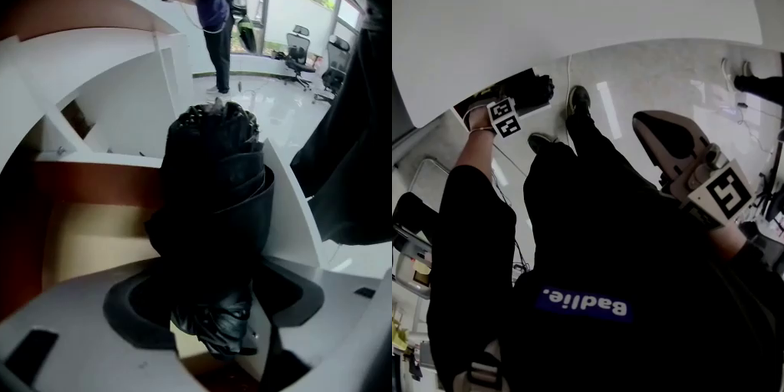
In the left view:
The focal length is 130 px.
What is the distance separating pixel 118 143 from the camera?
64.4cm

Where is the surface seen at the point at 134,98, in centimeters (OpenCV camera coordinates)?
(-28.5, -42.9, 46.5)

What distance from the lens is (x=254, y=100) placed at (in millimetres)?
1374

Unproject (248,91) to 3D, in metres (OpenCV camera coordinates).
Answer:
(0.718, -1.597, 1.474)

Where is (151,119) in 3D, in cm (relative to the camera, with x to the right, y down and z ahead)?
(-22.8, -37.3, 56.9)

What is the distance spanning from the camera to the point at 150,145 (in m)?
0.695

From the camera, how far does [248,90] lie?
4.914ft

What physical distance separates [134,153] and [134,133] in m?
0.135

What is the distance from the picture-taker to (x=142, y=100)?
48.0cm

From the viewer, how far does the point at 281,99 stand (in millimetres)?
1469

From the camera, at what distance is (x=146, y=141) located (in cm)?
66.4

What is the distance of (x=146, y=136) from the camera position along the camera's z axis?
64.3 centimetres

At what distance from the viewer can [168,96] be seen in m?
0.481
